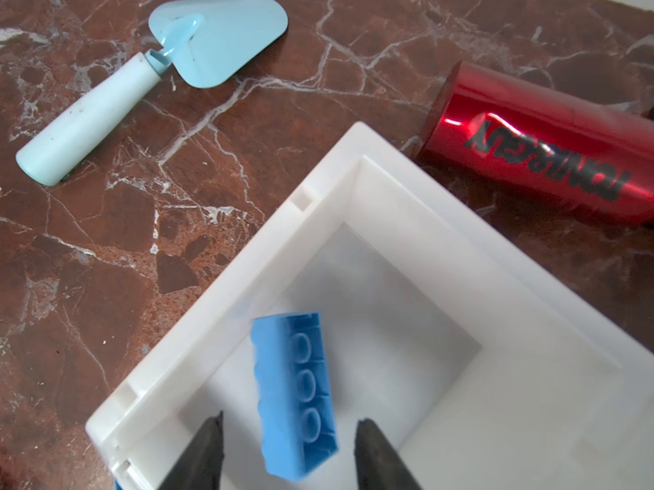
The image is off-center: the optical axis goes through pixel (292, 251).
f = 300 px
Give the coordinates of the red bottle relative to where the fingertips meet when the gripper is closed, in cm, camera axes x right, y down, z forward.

[12.6, -9.2, 4.1]

